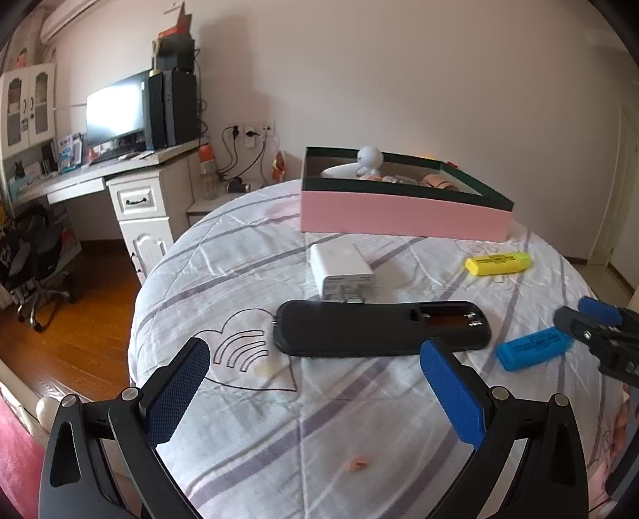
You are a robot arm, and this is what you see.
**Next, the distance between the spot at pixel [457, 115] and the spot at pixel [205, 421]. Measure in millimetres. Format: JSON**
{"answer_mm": 1639}

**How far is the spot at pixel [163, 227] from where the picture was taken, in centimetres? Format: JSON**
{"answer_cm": 89.9}

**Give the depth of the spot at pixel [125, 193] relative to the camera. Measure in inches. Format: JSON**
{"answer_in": 31.2}

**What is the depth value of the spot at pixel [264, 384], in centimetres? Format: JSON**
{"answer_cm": 11.9}

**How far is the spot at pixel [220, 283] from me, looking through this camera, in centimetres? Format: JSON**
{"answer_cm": 18.5}

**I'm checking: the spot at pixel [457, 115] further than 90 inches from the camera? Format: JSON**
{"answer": false}

